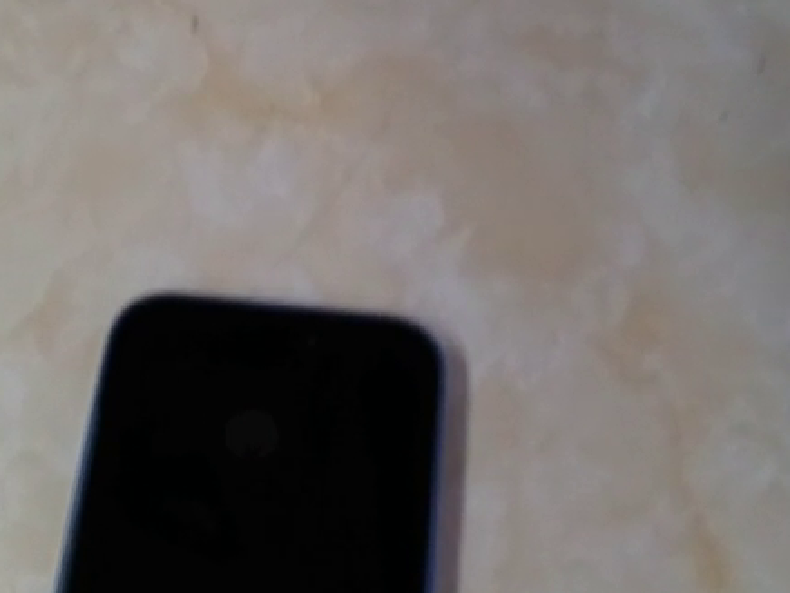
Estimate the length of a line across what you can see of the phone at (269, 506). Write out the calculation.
Physical size ≈ 7.1 cm
Edges: (77, 489), (434, 521)
Size in pixels = √((434 - 77)² + (521 - 489)²) = 358 px
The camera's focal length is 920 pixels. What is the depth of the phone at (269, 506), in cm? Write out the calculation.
Depth = focal length × physical size / size in pixels = 920 × 7.1 / 358 = 18.2 cm
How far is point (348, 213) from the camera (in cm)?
21.8
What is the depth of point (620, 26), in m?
0.251
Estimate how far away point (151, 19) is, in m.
0.245
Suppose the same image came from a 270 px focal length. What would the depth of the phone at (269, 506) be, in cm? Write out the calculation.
Depth = focal length × physical size / size in pixels = 270 × 7.1 / 358 = 5.4 cm
